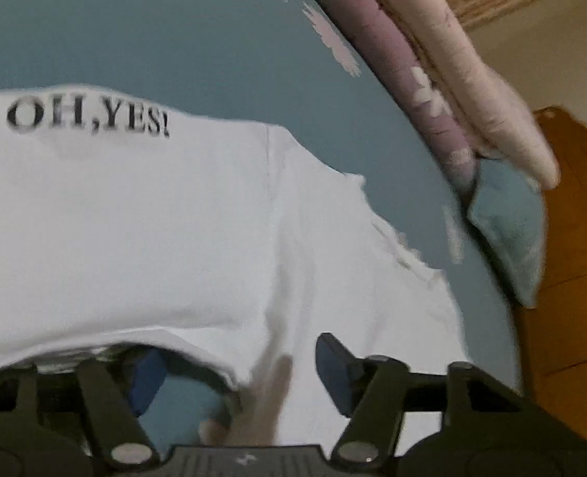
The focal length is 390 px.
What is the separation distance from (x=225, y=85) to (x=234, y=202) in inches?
3.99

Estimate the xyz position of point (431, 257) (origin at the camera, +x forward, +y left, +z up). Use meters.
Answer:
(0.479, -0.181, -0.024)

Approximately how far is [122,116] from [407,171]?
47.1cm

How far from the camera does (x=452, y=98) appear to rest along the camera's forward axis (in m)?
0.778

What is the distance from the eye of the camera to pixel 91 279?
116 millimetres

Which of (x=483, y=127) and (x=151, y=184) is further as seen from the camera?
(x=483, y=127)

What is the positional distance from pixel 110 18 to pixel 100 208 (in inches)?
5.27

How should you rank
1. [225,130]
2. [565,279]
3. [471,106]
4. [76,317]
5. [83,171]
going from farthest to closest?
[565,279]
[471,106]
[225,130]
[83,171]
[76,317]

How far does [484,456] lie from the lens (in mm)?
57

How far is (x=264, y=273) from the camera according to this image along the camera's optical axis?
7.59 inches

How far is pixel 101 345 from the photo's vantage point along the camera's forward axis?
0.110m

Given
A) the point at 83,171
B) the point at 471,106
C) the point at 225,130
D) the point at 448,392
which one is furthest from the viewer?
the point at 471,106

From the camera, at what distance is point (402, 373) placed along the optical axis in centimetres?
9.6

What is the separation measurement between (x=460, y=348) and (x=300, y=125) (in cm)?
32.7

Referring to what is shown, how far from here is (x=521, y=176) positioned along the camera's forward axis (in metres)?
0.869

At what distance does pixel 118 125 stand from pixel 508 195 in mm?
903

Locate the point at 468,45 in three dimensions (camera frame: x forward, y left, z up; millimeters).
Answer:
(697, -393, 415)

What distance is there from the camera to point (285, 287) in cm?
20.3

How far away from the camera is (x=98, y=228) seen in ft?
0.416

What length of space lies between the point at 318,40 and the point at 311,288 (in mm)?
406

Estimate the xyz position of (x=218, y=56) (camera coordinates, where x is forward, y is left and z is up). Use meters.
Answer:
(0.257, 0.052, 0.134)

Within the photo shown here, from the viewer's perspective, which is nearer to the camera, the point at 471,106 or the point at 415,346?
the point at 415,346

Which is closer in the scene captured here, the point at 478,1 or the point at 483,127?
the point at 483,127
